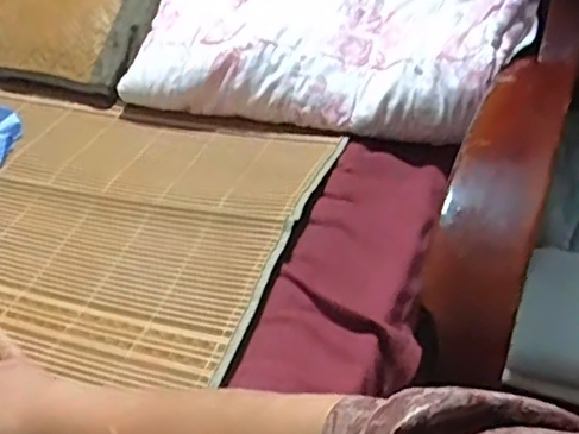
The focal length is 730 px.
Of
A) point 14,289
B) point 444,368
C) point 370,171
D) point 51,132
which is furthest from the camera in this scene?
point 51,132

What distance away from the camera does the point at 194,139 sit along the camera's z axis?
0.834 metres

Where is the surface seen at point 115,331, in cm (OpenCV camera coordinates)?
(-14.9, 9.8, 61.0)

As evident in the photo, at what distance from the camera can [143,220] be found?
719mm

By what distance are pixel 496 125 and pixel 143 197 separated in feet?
1.161

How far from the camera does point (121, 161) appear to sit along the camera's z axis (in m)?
0.818

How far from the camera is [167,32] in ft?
2.871

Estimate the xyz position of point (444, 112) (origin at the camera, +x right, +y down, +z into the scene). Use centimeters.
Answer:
(15.9, -10.8, 76.8)

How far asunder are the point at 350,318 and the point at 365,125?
0.256m

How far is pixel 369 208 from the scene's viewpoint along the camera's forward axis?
729 millimetres

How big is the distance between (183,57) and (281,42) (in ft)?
0.390

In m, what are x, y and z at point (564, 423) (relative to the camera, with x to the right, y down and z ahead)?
(0.119, 0.090, 0.321)

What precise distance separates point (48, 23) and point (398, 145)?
19.93 inches

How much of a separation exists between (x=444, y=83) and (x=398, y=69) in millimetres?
60

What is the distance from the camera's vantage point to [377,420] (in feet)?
1.059

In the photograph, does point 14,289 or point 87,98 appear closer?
point 14,289

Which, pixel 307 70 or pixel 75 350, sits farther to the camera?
pixel 307 70

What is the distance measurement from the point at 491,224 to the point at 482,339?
0.282ft

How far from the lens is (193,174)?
30.08 inches

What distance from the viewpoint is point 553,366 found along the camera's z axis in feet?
2.171

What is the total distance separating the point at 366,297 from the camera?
63.4 cm

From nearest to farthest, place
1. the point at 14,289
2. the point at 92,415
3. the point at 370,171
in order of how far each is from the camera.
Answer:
the point at 92,415, the point at 14,289, the point at 370,171

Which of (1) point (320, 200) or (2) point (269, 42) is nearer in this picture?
(1) point (320, 200)
